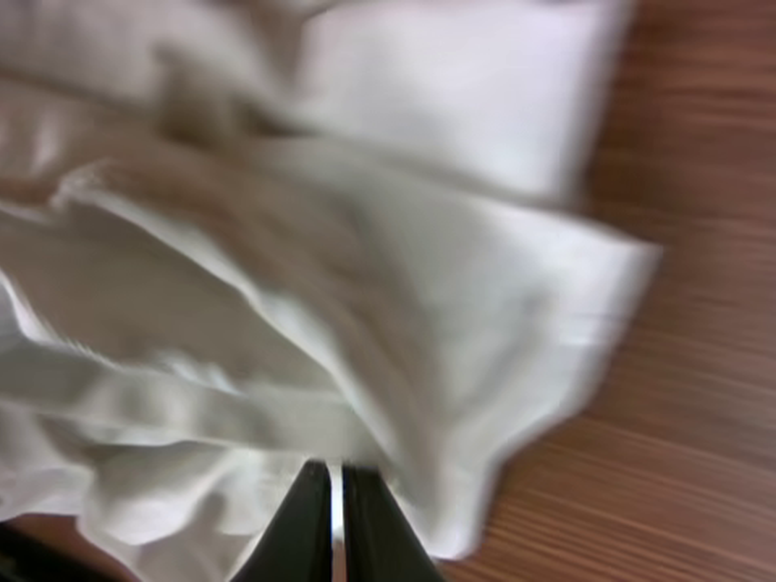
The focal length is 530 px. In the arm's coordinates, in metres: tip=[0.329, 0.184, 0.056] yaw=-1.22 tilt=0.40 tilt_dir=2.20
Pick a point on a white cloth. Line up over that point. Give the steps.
White cloth: pixel (113, 332)
Spot straight below the gripper: (434, 308)
Gap right in the picture ~ -0.066 m
Gap up in the picture ~ 0.007 m, after correcting for the viewing angle (in raw pixels, the point is below the landing spot)
Picture right, in the arm's axes = (cos(yaw), sin(yaw)) = (cos(-1.22), sin(-1.22)) = (0.344, -0.939)
Picture up, in the arm's axes = (-sin(yaw), cos(yaw)) = (0.939, 0.344)
Move = gap right * picture right + gap up * picture up = -0.066 * (0.344, -0.939) + 0.007 * (0.939, 0.344) = (-0.016, 0.064) m
New position = tip + move = (0.329, 0.184) + (-0.016, 0.064) = (0.313, 0.248) m
Distance to move = sqrt((-0.016)**2 + 0.064**2) = 0.066 m
Already lined up (within 0.02 m)? 0.066 >= 0.02, so no
